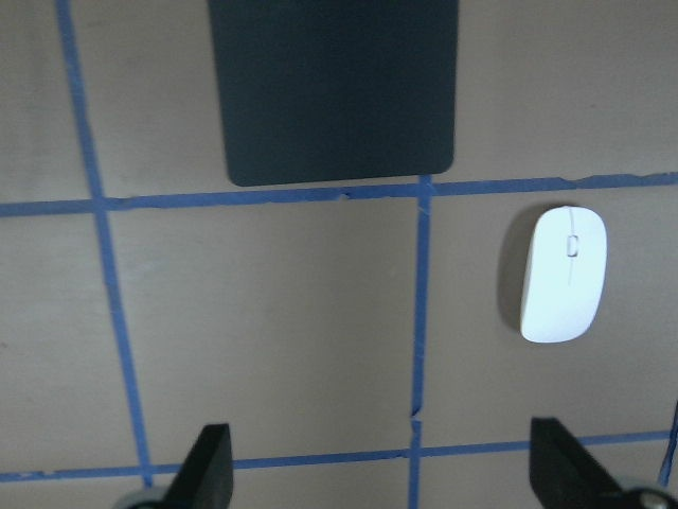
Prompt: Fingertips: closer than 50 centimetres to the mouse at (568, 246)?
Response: yes

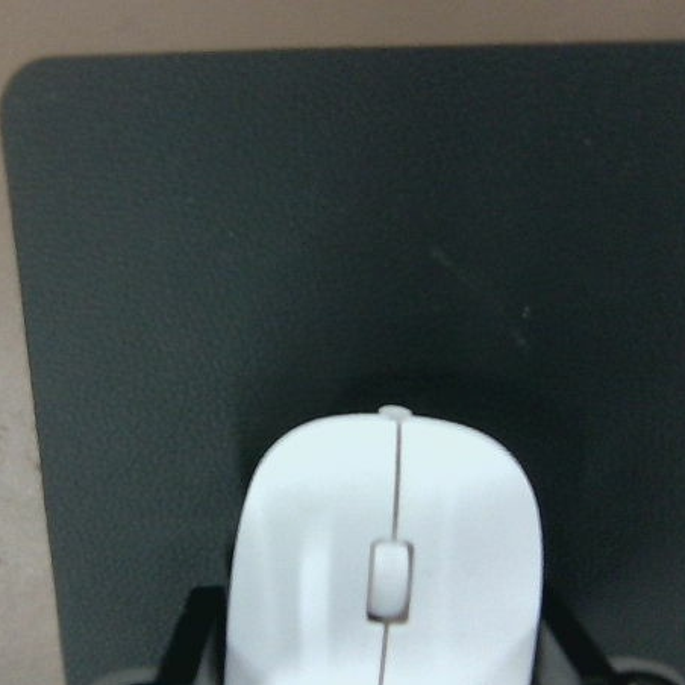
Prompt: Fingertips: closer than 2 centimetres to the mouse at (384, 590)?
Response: no

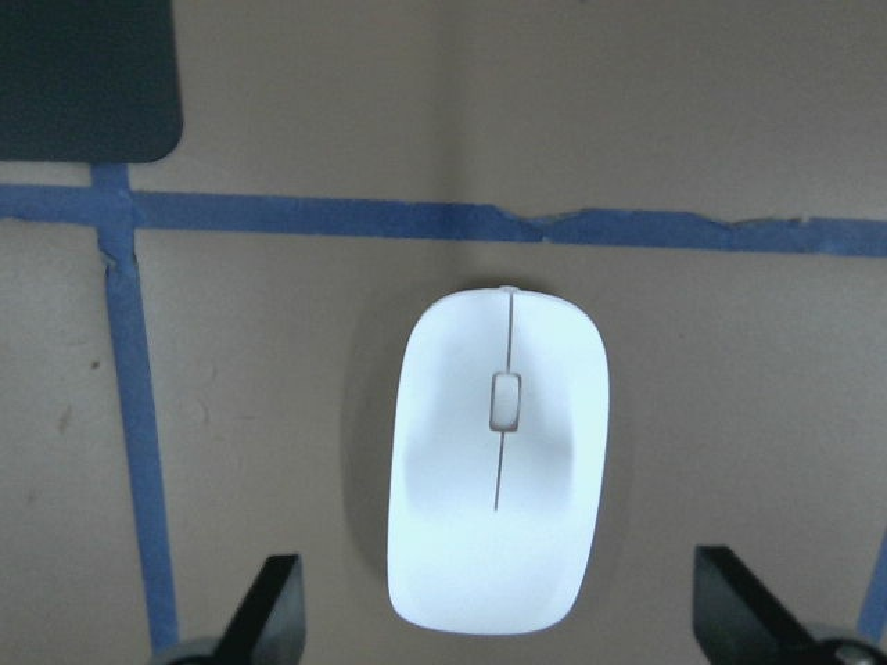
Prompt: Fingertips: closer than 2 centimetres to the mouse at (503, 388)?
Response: no

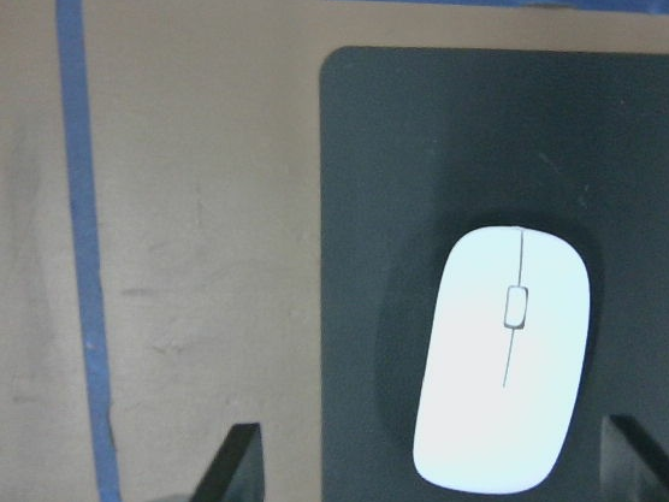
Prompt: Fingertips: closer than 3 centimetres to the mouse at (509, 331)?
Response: no

